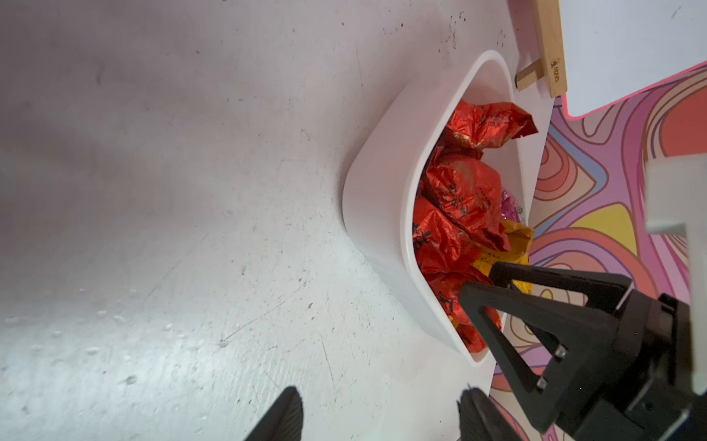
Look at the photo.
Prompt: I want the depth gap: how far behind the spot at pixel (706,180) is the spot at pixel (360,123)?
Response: 9.7 cm.

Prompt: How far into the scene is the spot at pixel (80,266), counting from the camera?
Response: 12.0 cm.

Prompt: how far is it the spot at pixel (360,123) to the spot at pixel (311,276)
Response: 10.1 cm.

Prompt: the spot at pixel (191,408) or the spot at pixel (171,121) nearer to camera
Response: The spot at pixel (171,121).

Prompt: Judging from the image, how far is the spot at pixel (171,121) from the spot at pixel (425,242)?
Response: 14.5 cm.

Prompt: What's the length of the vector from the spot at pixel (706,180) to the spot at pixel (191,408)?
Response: 25.1 cm.

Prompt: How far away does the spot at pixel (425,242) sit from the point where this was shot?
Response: 19.4 cm.

